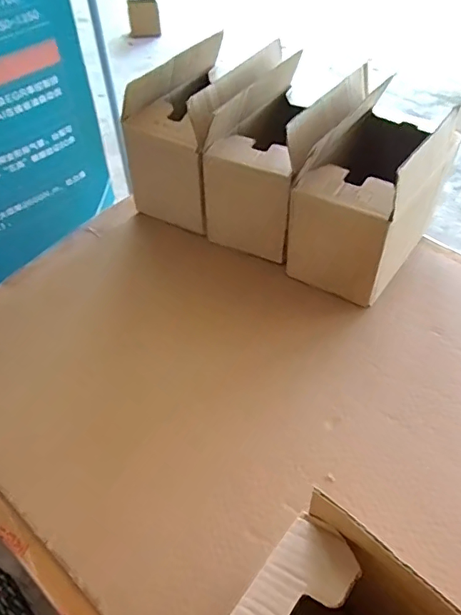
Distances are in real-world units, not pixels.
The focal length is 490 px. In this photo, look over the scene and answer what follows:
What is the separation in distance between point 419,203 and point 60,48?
0.667 m

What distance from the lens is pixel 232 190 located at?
70.7cm

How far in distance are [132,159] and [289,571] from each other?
0.609 meters

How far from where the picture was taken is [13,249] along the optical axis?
102.3cm

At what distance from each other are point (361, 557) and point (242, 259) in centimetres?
50.8

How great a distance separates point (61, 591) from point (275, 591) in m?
0.270

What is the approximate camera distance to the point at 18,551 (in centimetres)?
50.3

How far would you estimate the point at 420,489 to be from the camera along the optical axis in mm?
528

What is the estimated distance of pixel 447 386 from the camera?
2.012ft

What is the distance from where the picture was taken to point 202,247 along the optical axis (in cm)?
77.7

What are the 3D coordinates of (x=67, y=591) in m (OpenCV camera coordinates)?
(-0.159, 0.278, 0.480)

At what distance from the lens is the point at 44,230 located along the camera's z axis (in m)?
1.050

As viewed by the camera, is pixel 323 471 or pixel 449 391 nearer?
pixel 323 471

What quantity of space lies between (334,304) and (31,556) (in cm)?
48.5

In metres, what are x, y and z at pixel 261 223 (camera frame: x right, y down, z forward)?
(0.046, -0.124, 0.729)

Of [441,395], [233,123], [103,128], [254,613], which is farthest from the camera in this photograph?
[103,128]

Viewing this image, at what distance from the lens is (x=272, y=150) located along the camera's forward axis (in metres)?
0.662

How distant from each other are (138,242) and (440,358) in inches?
18.50

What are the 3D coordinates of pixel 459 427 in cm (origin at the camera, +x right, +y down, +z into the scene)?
(26.8, 14.0, 57.5)

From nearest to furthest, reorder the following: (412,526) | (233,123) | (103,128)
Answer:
1. (412,526)
2. (233,123)
3. (103,128)

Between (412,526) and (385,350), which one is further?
(385,350)

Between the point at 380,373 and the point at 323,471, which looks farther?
the point at 380,373

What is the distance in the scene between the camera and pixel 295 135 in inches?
23.48
